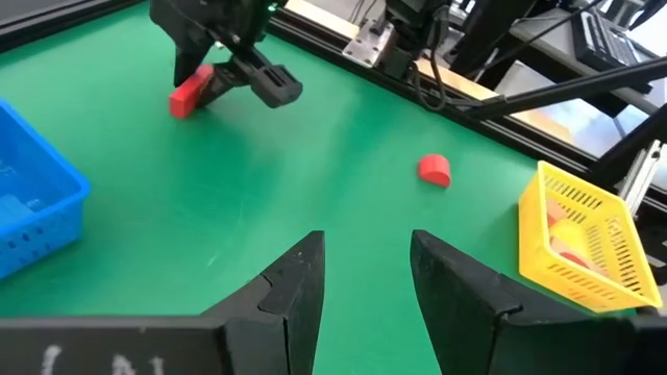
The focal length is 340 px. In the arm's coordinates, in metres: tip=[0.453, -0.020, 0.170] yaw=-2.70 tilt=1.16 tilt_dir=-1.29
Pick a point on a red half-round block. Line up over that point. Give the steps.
Red half-round block: pixel (434, 163)
Where the gripper would land: below the image
Offset right in the image ≈ 0.157 m
Offset up in the image ≈ 0.243 m
Image right, in the arm's axes = (cos(yaw), sin(yaw)) = (cos(-2.70), sin(-2.70)) = (-0.904, -0.427)
Image up, in the arm's axes = (-sin(yaw), cos(yaw)) = (0.427, -0.904)
Move = offset right · image right + offset up · image up = 0.157 · (-0.904, -0.427) + 0.243 · (0.427, -0.904) = (-0.038, -0.287) m
New position = tip + move = (0.453, -0.020) + (-0.038, -0.287) = (0.415, -0.307) m
Distance to move = √((-0.038)² + (-0.287)²) = 0.290 m
Lined up already (within 0.02 m)? 0.290 ≥ 0.02, so no
